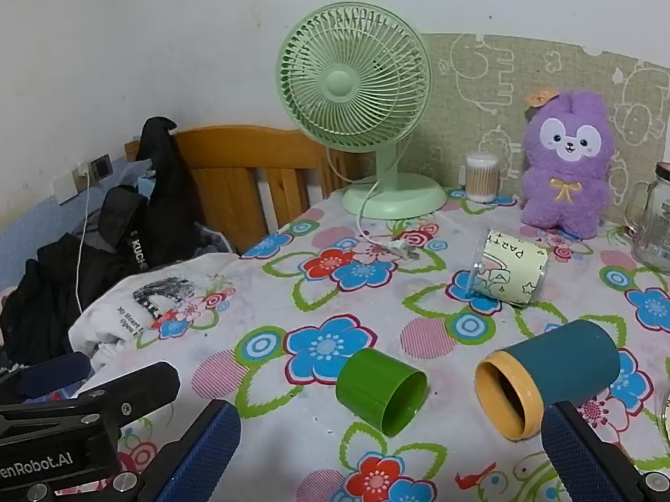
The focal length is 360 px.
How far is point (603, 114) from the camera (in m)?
0.413
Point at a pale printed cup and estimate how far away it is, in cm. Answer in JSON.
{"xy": [511, 267], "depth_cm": 33.0}
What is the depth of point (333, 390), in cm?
28.9
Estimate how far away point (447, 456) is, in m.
0.236
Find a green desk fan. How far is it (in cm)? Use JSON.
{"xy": [358, 92], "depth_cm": 39.3}
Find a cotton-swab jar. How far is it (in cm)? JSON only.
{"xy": [482, 177], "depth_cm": 55.4}
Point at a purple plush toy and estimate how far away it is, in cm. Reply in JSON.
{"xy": [567, 162], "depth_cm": 43.1}
